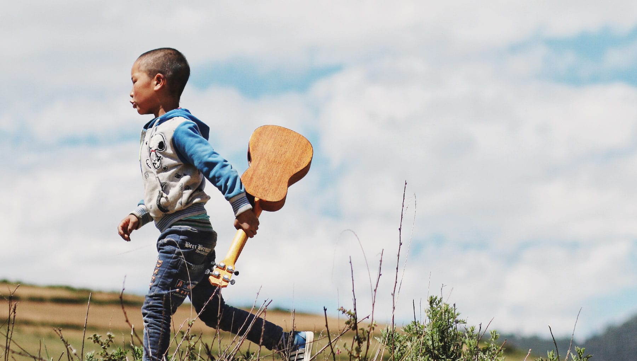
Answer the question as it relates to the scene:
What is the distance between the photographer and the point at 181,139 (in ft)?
18.7

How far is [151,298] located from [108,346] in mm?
1089

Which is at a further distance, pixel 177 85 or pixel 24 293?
pixel 24 293

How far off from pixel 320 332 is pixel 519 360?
2140 millimetres

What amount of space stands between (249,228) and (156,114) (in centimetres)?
101

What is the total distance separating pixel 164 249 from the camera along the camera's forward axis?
573cm

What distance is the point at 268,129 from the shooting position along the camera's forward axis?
6.25 m

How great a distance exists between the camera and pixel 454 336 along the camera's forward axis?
7.07 m

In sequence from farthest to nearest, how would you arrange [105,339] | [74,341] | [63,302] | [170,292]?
[63,302], [74,341], [105,339], [170,292]

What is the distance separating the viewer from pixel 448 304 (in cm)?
708

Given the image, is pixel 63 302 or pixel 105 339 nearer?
pixel 105 339

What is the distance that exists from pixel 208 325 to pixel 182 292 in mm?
665

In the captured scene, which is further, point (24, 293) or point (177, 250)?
point (24, 293)

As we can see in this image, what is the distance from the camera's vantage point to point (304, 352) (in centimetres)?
637

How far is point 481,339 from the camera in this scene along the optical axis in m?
7.36

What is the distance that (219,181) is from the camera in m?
5.53

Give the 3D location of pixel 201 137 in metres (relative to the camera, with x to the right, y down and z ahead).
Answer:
(-0.58, -0.21, 5.80)

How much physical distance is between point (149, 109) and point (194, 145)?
26.5 inches

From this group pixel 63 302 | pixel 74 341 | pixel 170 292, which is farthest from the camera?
pixel 63 302

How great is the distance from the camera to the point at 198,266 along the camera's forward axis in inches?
230

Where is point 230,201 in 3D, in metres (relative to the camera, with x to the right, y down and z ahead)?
(-0.42, 0.10, 5.55)

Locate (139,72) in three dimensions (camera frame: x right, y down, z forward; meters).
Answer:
(-0.96, -0.58, 6.22)

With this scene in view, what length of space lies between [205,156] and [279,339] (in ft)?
4.15
